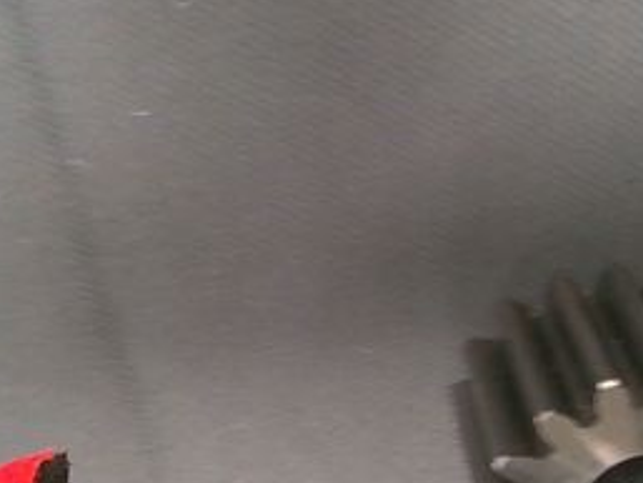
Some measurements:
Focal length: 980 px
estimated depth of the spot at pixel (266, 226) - 13.2 centimetres
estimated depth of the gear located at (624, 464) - 13.4 centimetres
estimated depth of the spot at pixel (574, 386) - 12.3 centimetres
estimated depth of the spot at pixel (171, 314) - 13.8 centimetres
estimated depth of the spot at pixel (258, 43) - 11.9 centimetres
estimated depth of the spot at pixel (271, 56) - 12.0 centimetres
